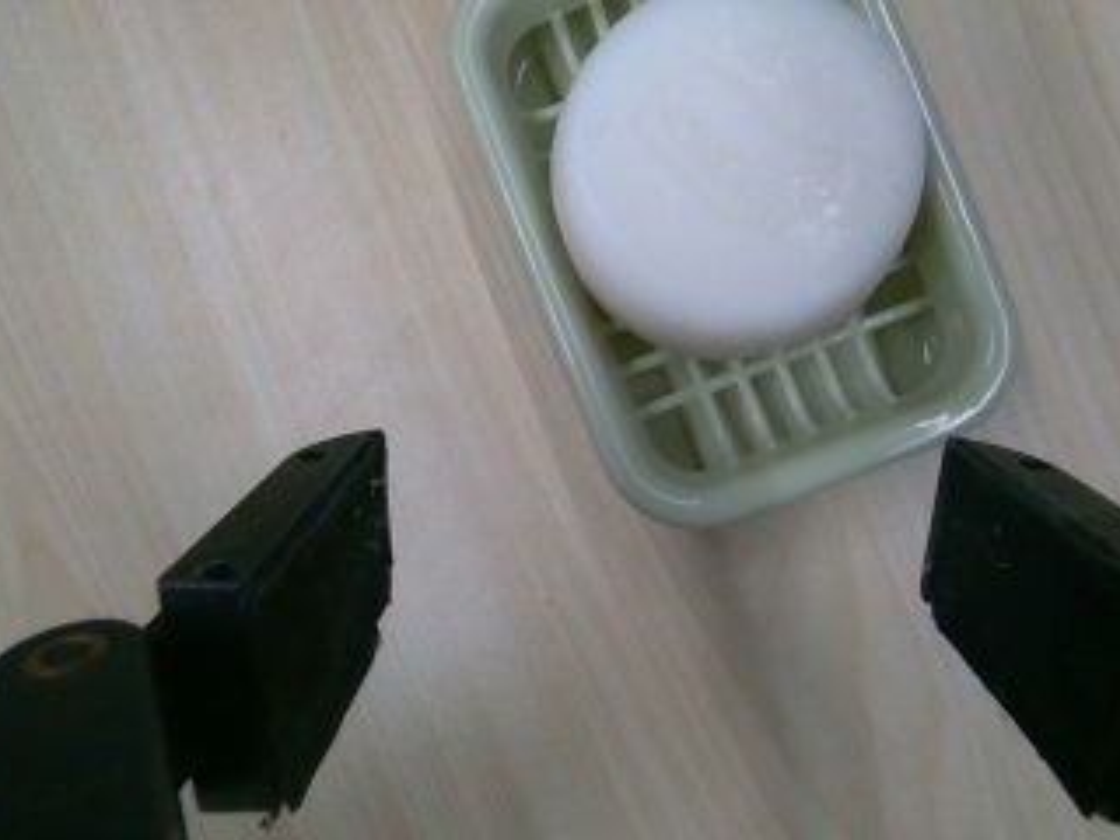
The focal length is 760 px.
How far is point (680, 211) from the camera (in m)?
0.13
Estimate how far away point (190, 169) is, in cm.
18.8
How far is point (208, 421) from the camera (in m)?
0.19
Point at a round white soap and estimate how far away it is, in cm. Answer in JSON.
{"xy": [740, 134], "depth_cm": 12.4}
